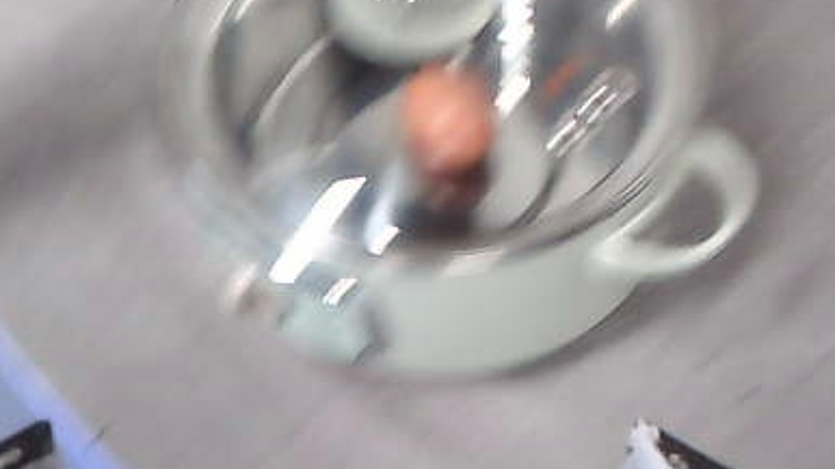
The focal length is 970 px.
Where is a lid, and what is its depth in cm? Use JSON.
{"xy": [407, 46], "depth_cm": 39.7}
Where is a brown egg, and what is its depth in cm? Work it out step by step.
Location: (446, 104)
Edges: (401, 121), (494, 121)
Apparent span = 494 − 401 = 93 px
Real span ≈ 4.7 cm
Distance from the camera = focal length × real span / apparent span = 970 × 4.7 / 93 = 49.0 cm
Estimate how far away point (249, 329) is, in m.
0.528
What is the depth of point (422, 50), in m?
0.400
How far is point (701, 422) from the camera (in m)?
0.479
